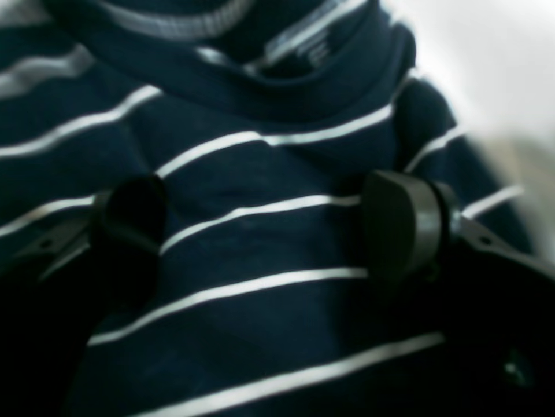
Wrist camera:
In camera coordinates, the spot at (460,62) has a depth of 145mm.
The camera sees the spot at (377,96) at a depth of 112mm.
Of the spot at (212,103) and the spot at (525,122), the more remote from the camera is the spot at (525,122).
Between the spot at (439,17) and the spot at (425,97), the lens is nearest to the spot at (425,97).
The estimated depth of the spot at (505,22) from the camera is 149mm.
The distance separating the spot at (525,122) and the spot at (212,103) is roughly 132mm.
